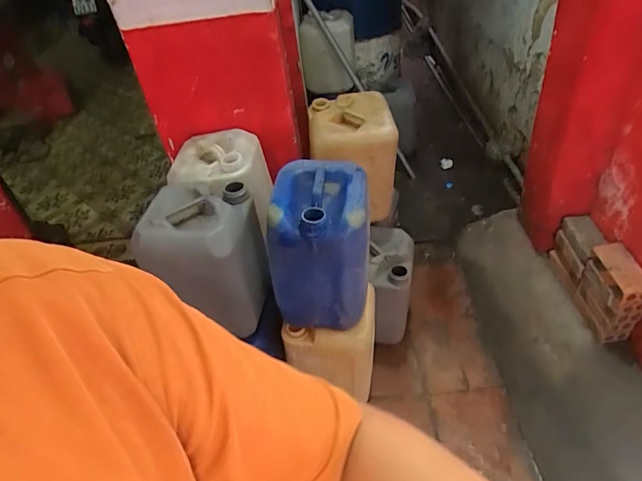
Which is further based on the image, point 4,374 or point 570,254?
point 570,254

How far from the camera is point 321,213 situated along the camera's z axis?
1075 millimetres

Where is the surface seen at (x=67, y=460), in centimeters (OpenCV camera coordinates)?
(-9.8, 8.5, 18.0)

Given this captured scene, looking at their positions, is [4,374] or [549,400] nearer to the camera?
[4,374]

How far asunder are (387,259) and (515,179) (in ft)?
3.80

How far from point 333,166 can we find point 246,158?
11.71 inches

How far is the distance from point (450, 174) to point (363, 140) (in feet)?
3.89

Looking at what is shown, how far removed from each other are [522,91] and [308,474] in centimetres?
225.2

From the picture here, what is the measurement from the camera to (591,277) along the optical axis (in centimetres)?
150.0

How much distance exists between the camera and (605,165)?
4.971 feet

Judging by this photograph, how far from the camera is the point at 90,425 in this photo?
0.19 metres

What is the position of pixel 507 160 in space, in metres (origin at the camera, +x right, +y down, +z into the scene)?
(0.959, -0.409, 2.383)

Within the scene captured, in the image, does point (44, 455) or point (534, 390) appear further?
point (534, 390)

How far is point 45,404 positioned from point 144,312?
0.07 metres

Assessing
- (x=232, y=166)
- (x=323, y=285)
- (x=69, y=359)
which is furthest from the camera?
(x=232, y=166)

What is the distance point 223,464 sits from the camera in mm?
260

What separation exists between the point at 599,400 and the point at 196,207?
1.39 m

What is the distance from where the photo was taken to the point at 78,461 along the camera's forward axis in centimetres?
18.3

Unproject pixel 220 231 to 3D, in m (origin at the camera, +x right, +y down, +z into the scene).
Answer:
(-0.252, -0.022, 1.167)

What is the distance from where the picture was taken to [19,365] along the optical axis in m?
0.18

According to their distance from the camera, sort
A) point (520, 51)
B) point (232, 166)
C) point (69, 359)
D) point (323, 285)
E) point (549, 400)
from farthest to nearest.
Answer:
point (520, 51), point (549, 400), point (232, 166), point (323, 285), point (69, 359)

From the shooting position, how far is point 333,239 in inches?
41.86

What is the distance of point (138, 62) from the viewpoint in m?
1.59
